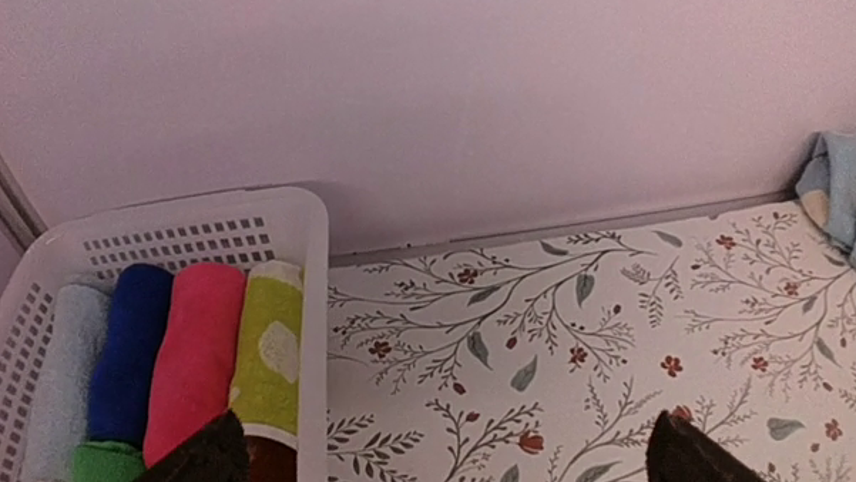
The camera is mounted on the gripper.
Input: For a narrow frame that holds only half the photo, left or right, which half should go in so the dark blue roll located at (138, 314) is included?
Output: left
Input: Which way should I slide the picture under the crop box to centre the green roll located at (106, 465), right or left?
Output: right
